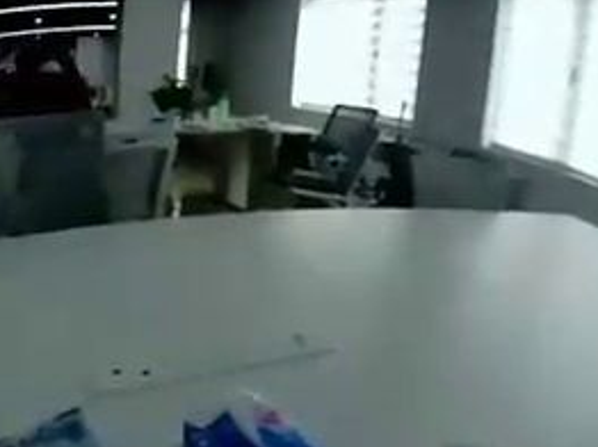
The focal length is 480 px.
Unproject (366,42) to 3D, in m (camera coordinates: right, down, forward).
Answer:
(0.512, -1.459, 3.637)

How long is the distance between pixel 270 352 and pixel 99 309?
25.6 cm

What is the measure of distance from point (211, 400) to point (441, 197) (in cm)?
225.3

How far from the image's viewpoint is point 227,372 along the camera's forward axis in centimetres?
48.9

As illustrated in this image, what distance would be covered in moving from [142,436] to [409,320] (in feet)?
1.212

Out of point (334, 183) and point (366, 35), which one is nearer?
point (334, 183)

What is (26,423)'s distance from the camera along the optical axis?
0.391 meters

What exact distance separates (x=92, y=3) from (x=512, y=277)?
5.841 m

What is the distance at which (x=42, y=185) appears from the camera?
3.451ft

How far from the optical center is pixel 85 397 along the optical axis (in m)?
0.435

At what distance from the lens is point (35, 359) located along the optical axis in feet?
1.618

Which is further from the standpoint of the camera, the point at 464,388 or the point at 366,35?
the point at 366,35

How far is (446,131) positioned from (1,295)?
8.917 ft

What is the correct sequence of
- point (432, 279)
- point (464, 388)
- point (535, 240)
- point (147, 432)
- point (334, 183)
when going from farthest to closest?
point (334, 183), point (535, 240), point (432, 279), point (464, 388), point (147, 432)

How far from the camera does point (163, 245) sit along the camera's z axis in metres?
0.834

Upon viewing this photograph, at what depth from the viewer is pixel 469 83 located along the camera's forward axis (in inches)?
105.73

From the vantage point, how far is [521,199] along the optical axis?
234.9 cm

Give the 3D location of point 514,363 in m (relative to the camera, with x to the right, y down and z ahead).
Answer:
(0.259, 0.158, 0.520)

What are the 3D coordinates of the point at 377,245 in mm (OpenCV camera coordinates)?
(141, 38, 869)

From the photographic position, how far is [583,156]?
2108mm

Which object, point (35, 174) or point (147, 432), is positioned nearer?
point (147, 432)

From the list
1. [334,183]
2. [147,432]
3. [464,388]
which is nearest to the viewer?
[147,432]

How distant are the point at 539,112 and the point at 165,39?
434.8 centimetres
